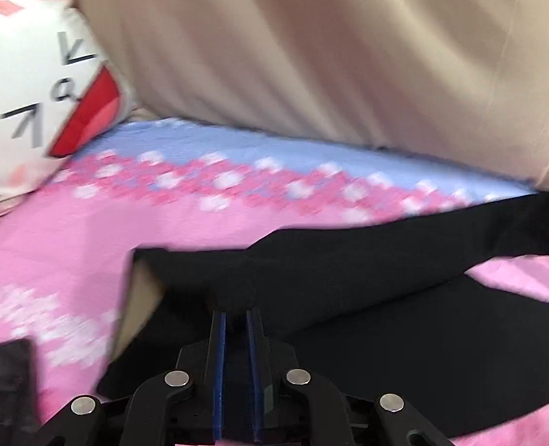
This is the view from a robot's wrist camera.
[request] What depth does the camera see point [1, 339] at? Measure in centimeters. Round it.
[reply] 21 centimeters
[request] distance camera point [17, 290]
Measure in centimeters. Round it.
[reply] 26 centimeters
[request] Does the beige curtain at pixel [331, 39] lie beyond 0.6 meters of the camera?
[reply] no
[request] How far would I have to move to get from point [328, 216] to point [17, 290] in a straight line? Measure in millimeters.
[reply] 423 millimeters
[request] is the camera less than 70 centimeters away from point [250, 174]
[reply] yes
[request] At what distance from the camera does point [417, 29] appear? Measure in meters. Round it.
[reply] 0.30 meters
